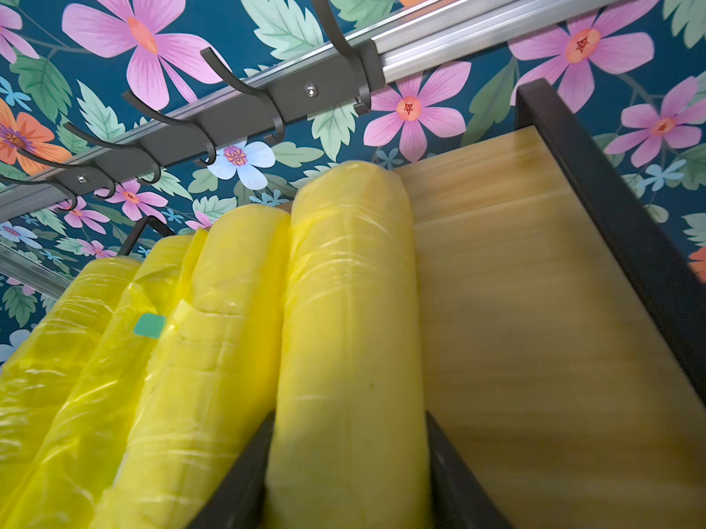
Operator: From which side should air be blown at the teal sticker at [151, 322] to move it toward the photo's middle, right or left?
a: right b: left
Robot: b
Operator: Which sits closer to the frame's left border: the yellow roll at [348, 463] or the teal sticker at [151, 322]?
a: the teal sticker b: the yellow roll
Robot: a
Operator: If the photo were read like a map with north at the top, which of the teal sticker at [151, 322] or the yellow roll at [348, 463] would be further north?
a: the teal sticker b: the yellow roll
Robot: a
